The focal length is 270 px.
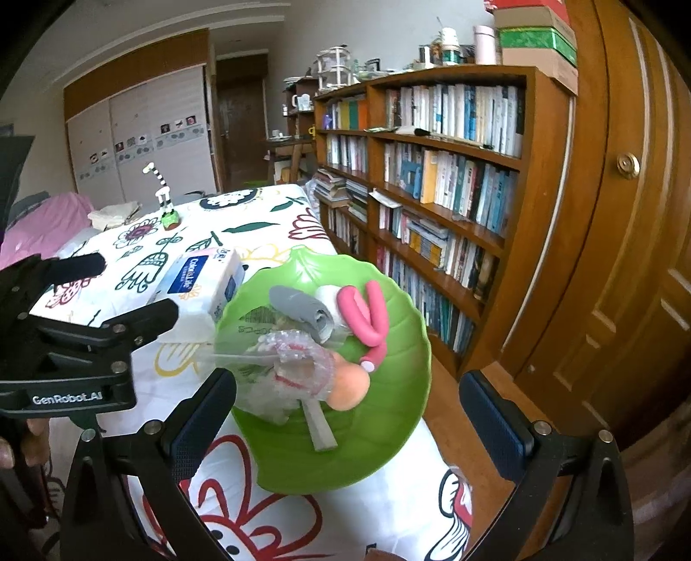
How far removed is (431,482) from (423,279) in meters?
1.040

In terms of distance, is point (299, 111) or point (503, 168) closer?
point (503, 168)

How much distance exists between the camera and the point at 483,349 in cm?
86.1

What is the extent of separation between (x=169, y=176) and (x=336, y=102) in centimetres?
274.4

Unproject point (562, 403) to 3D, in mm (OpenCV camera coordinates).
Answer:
(795, 406, 669)

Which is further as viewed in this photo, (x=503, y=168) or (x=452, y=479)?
(x=503, y=168)

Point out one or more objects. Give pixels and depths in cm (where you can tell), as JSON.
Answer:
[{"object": "green leaf-shaped plate", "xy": [389, 432], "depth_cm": 15.5}, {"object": "striped giraffe toy", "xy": [164, 203], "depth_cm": 46.5}, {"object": "grey rolled cloth", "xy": [298, 307], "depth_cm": 20.9}, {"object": "white roll", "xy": [328, 296]}, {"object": "tissue pack", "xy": [199, 281], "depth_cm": 25.4}, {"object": "peach sponge", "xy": [350, 386], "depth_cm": 17.9}]

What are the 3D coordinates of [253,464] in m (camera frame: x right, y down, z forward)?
(-0.069, 0.128, 0.160)

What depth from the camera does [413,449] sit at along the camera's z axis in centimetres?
17.0

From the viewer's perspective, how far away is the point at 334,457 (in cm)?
14.7

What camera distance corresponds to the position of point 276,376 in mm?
161

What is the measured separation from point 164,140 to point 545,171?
13.049ft

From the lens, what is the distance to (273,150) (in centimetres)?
176.7

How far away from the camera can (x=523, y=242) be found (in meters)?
0.597

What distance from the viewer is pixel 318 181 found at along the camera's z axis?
1773 mm

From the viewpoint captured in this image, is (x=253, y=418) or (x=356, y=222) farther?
(x=356, y=222)

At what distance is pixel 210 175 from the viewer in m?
3.074

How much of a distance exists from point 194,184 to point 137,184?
0.905 metres
